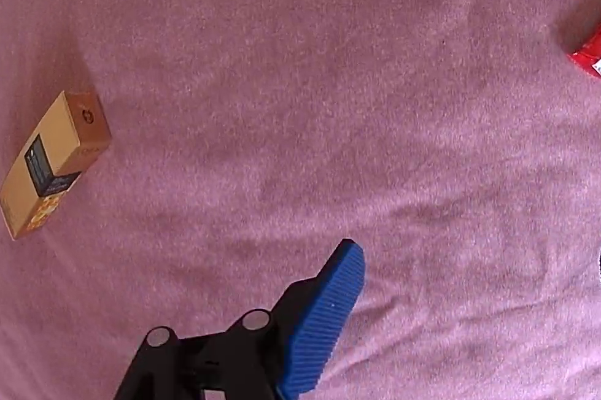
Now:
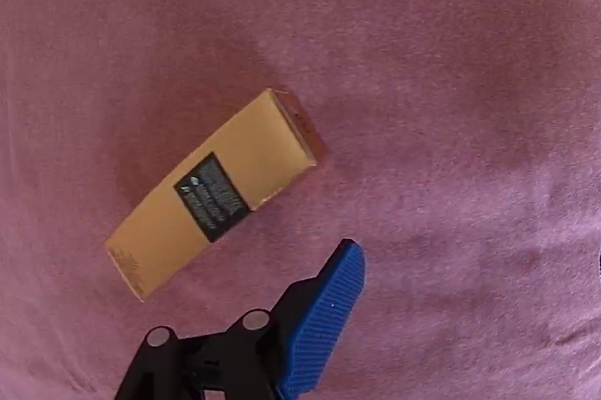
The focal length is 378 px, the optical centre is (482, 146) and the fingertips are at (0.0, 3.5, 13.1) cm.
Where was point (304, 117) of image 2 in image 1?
[96, 112]
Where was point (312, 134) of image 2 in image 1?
[95, 124]
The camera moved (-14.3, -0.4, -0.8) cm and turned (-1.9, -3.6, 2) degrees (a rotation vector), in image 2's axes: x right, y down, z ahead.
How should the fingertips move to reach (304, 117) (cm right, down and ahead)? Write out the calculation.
In image 1: (96, 112)
Lens distortion: too large to triangulate
Depth ≈ 15.3 cm
Right of the camera ≈ -7.8 cm
Down from the camera ≈ -1.3 cm
From the fingertips = (right, down, depth) - fingertips = (-7.8, -1.3, 15.3) - (0.0, 3.5, 13.1) = (-7.8, -4.8, 2.2) cm
Between the fingers? no
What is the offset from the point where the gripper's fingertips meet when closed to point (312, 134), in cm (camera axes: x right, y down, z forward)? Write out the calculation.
In image 1: (95, 124)
Lens distortion: too large to triangulate
Depth ≈ 14.9 cm
Right of the camera ≈ -7.2 cm
Down from the camera ≈ -0.5 cm
From the fingertips = (right, down, depth) - fingertips = (-7.2, -0.5, 14.9) - (0.0, 3.5, 13.1) = (-7.2, -4.0, 1.8) cm
Between the fingers? no
